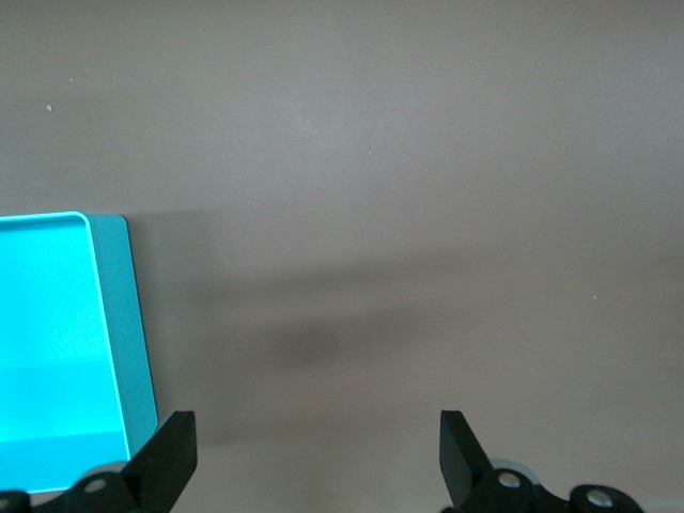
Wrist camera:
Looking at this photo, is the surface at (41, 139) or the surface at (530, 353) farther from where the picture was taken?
The surface at (530, 353).
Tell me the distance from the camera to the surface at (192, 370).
57.1 cm.
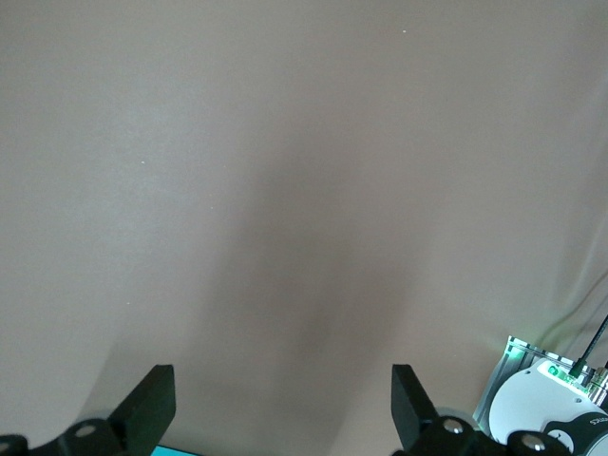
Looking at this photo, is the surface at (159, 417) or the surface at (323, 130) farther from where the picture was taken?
The surface at (323, 130).
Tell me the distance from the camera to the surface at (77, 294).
41.8 cm.
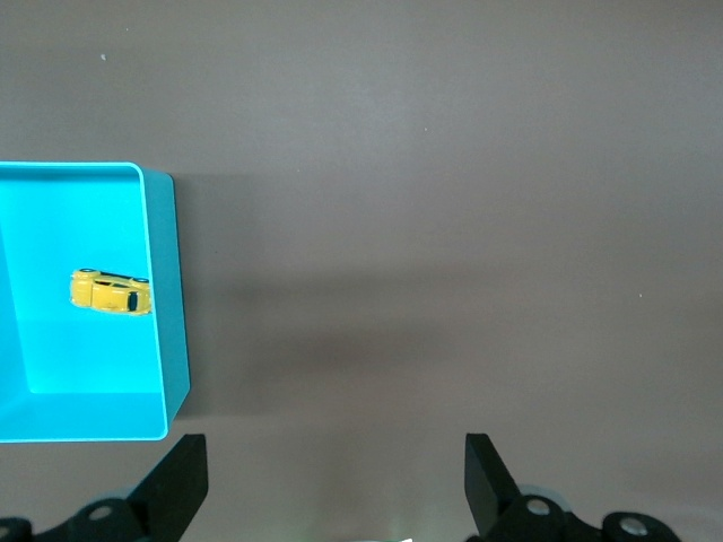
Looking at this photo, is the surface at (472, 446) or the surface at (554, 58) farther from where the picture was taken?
The surface at (554, 58).
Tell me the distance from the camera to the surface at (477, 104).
53.6 cm.
